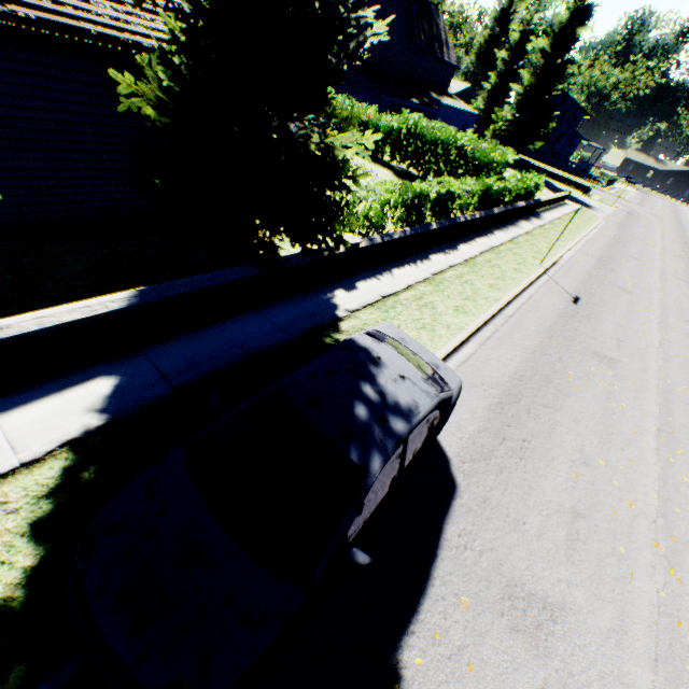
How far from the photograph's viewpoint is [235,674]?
8.00 ft

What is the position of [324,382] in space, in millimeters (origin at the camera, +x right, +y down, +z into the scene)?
(-215, 412, 3717)

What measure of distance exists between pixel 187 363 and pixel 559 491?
20.8ft

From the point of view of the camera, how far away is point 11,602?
2.96m

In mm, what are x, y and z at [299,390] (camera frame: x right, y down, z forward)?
(-465, 477, 3588)

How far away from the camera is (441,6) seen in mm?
44750

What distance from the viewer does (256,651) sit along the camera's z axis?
99.3 inches

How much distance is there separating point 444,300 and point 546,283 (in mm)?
6286

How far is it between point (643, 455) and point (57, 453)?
9.80 meters

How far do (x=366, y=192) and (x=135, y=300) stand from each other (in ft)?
23.2

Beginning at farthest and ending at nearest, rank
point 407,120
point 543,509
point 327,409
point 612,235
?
1. point 612,235
2. point 407,120
3. point 543,509
4. point 327,409

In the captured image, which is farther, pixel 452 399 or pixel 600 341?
pixel 600 341

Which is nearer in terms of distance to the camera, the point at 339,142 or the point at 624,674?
the point at 624,674

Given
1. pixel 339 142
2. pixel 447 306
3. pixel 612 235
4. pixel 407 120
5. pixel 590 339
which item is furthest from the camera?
pixel 612 235

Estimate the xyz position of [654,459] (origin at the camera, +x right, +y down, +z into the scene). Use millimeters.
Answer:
(6236, 2310, 6941)

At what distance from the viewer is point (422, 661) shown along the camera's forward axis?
3.50 m

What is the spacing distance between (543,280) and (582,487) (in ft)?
31.6

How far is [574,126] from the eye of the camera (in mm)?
62156

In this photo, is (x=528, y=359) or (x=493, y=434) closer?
(x=493, y=434)

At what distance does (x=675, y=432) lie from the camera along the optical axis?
7.88 meters

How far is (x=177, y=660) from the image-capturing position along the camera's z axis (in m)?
2.40

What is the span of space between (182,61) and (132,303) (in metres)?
4.27

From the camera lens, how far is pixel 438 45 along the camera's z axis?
124 ft
